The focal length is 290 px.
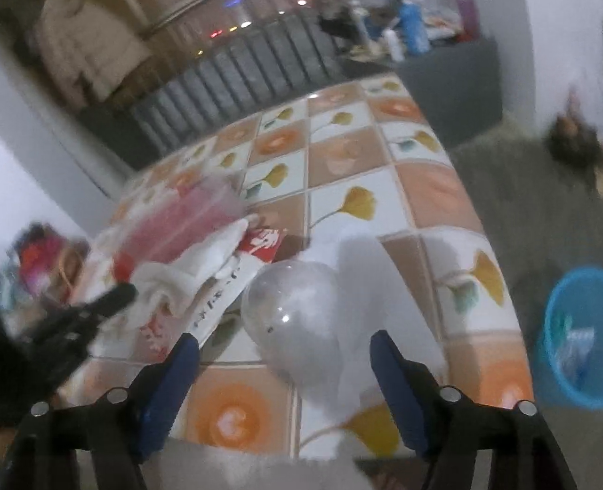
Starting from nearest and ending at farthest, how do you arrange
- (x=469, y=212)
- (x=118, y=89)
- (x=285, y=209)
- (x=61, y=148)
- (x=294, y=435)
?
(x=294, y=435) < (x=469, y=212) < (x=285, y=209) < (x=61, y=148) < (x=118, y=89)

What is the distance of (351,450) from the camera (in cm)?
13.5

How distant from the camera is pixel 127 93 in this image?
184.2cm

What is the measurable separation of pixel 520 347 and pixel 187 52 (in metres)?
2.431

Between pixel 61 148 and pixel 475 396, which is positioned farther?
pixel 61 148

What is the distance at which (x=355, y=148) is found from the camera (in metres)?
0.321

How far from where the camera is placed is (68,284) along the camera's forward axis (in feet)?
3.106

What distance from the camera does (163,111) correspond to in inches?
80.35

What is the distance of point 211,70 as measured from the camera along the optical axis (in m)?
1.870

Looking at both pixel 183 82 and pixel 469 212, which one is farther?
pixel 183 82

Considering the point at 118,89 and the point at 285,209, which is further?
the point at 118,89

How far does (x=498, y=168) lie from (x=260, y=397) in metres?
1.002

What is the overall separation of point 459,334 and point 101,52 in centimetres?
218.8

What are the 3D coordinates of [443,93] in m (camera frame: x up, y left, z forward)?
(0.495, -0.463, 0.766)

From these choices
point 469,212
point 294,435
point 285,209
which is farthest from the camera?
point 285,209

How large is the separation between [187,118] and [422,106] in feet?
6.522

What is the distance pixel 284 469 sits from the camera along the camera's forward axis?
138 millimetres

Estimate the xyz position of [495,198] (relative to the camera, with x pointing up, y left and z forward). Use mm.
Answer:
(147, -587, 723)

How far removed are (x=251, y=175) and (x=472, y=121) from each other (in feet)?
3.084

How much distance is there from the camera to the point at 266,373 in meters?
0.189

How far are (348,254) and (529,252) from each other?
0.663 metres

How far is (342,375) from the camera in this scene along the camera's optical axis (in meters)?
0.168

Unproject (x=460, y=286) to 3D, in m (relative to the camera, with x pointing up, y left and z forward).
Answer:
(-0.026, -0.108, 0.174)
